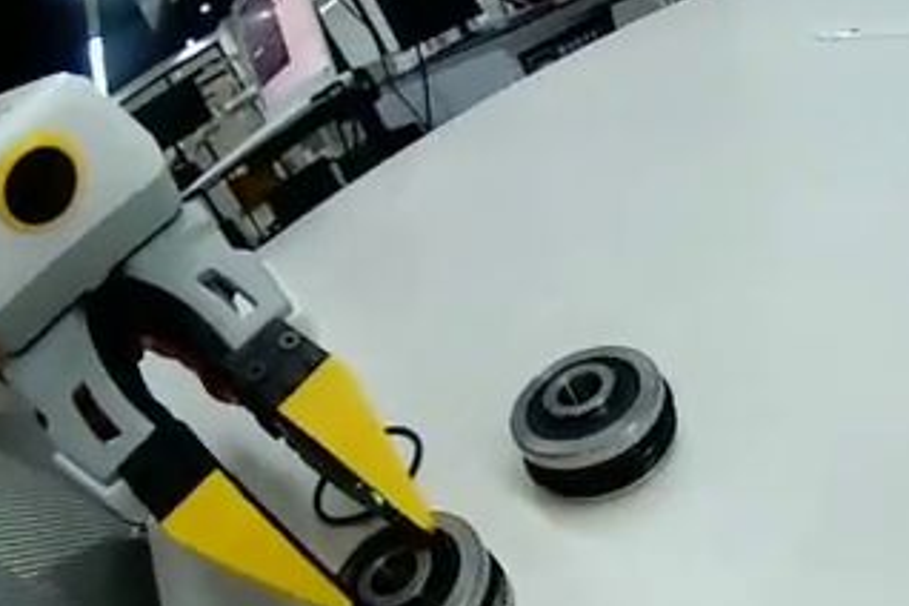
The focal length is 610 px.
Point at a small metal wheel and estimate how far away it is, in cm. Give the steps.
Location: (593, 421)
Edge pixels: (525, 459), (671, 386)
Apparent span = sqrt((671 - 525)**2 + (459 - 386)**2) = 163 px
Actual span ~ 4.0 cm
Depth = focal length * actual span / apparent span = 610 * 4.0 / 163 = 15.0 cm
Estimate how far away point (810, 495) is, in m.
0.115
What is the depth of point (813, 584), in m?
0.099
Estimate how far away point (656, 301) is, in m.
0.203
